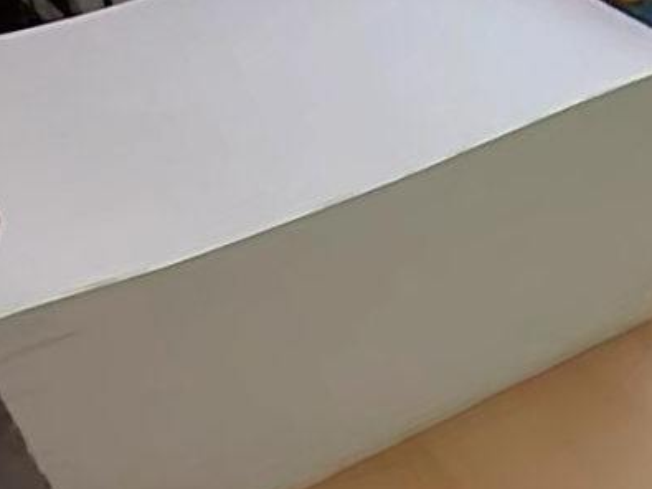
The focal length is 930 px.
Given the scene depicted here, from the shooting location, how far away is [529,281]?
501 millimetres

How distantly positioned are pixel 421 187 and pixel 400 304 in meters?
0.080

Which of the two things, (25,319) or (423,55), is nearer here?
(25,319)

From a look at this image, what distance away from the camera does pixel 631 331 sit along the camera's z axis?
1.877 feet

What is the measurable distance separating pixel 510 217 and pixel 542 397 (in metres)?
0.132

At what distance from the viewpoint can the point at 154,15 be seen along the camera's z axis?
624 millimetres

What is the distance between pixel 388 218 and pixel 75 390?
0.159 meters

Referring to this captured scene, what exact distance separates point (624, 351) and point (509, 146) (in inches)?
7.84

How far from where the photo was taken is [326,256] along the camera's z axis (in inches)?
17.03

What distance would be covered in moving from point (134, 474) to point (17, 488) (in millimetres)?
1159

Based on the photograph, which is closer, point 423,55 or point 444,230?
point 444,230

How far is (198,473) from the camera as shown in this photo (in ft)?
1.560

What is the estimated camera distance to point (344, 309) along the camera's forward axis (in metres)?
0.468

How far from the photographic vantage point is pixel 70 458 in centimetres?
41.0

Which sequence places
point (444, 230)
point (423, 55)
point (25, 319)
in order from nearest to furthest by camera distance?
point (25, 319)
point (444, 230)
point (423, 55)

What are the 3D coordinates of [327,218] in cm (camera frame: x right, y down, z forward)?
(0.1, -1.0, 41.0)

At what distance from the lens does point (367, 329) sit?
48.5 cm

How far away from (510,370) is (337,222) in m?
0.180

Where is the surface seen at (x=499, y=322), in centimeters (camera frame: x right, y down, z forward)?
(9.6, 4.4, 51.3)

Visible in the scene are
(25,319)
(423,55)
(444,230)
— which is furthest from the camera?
(423,55)

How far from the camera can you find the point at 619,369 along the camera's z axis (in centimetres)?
55.5

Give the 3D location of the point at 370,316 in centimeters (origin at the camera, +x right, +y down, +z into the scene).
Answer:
(2.3, 3.8, 47.8)
